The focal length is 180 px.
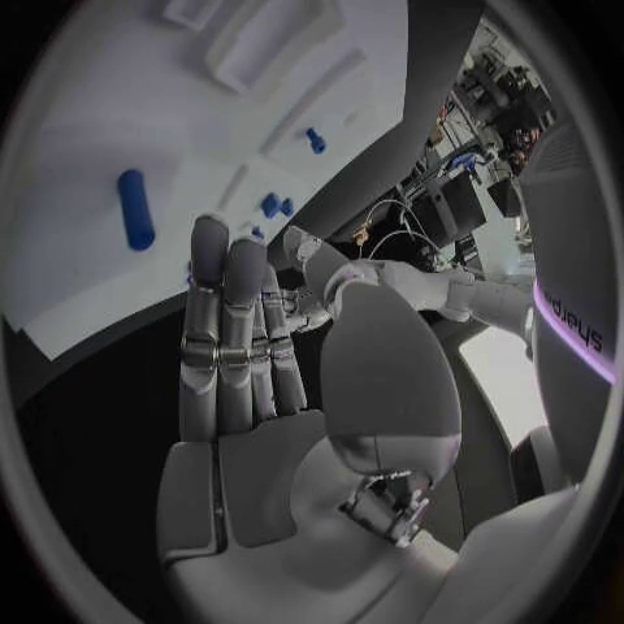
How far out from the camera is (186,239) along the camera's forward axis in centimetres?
16.3

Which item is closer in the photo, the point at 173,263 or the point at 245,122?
the point at 245,122

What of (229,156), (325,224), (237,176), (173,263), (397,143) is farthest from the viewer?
(325,224)

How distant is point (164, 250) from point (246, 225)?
0.12 m

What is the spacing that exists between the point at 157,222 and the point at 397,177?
60.0 cm

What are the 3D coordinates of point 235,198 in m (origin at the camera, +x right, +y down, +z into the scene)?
(-0.076, -0.098, 0.165)

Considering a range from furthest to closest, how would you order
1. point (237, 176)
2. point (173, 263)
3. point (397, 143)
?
point (397, 143), point (173, 263), point (237, 176)

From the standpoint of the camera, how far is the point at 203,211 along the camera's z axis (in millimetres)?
148

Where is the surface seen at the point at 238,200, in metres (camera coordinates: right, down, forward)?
(-0.076, -0.099, 0.172)

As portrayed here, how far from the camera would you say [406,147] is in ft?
0.92

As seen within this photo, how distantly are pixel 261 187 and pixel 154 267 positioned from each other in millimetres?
144

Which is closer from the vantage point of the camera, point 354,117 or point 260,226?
point 354,117

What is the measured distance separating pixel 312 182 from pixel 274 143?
116 millimetres

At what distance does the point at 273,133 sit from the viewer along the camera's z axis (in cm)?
12.0

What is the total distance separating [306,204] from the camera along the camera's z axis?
0.993 feet

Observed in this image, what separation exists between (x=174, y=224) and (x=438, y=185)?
4.207ft

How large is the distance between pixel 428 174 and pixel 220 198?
46.21 inches

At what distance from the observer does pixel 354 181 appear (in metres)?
0.32

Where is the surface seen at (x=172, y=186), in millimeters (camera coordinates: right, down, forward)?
(-103, -77, 97)

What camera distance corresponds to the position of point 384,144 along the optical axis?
0.23m

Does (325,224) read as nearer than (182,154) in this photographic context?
No

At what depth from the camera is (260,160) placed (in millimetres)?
140

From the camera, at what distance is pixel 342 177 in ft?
0.92
